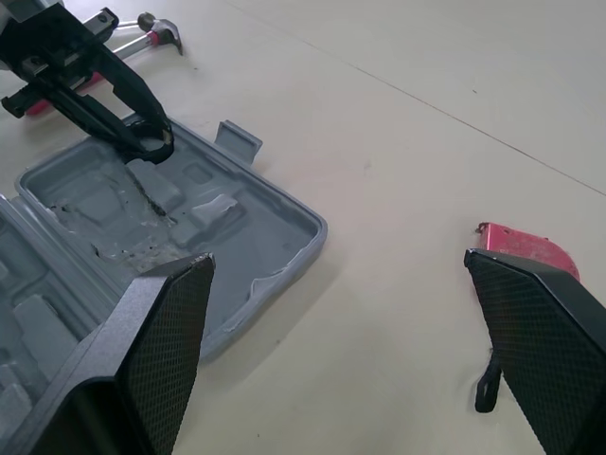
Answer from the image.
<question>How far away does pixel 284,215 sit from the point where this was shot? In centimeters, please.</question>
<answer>25.6</answer>
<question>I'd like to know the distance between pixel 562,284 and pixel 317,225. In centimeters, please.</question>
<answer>17.5</answer>
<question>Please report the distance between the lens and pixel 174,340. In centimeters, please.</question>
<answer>7.4</answer>
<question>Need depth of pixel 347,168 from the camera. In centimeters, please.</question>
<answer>30.3</answer>
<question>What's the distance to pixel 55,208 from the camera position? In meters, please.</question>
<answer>0.272</answer>
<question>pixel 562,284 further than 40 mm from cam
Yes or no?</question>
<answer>yes</answer>
